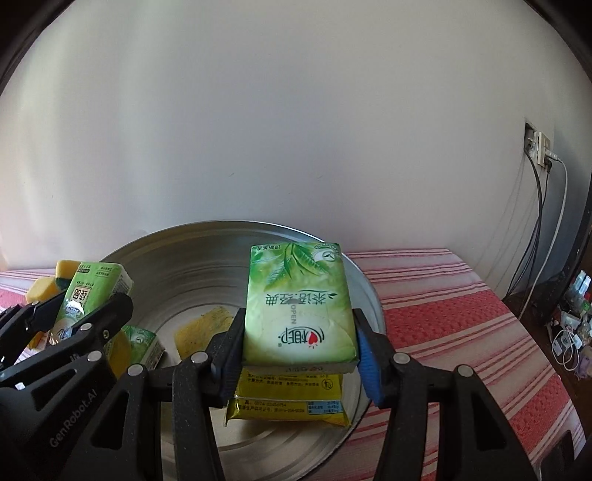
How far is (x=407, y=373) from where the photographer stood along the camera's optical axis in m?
0.06

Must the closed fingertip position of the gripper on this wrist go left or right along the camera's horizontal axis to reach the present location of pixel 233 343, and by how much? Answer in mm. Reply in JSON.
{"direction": "left", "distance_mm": 26}

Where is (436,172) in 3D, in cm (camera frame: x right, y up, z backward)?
(20.2, 11.8, -27.2)

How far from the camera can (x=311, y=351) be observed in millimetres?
88

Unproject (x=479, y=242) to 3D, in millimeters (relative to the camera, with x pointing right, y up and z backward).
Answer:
(374, 24, -359)

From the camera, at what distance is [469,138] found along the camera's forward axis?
9.60 inches

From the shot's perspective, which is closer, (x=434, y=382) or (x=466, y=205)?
(x=434, y=382)

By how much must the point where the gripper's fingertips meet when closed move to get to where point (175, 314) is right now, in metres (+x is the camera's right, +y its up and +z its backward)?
(-0.124, -0.024, -0.073)

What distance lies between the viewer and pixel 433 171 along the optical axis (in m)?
0.27

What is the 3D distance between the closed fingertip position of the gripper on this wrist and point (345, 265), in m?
0.08

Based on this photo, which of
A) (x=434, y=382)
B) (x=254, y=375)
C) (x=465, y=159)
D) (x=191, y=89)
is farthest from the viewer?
(x=465, y=159)

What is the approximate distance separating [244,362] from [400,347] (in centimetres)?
15.8

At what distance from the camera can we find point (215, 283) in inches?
9.39

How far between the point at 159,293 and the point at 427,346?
0.925 ft

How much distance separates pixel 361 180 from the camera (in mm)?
269

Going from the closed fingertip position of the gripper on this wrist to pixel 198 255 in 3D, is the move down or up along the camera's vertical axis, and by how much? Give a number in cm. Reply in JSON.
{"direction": "up", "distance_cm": 3.6}

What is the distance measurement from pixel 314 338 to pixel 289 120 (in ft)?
0.74

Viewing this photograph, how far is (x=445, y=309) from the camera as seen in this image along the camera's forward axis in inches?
8.76

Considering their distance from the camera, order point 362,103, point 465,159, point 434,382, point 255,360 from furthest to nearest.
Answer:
point 465,159 → point 362,103 → point 255,360 → point 434,382

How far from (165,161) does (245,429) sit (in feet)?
0.92

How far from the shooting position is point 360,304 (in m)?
0.17

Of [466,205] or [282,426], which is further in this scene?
[466,205]

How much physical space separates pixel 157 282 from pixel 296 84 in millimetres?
267

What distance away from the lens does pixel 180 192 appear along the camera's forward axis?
0.810 feet

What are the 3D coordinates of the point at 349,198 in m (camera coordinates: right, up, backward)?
(0.067, 0.072, -0.280)

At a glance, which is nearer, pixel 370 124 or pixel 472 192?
pixel 370 124

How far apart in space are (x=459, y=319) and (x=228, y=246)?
0.28 m
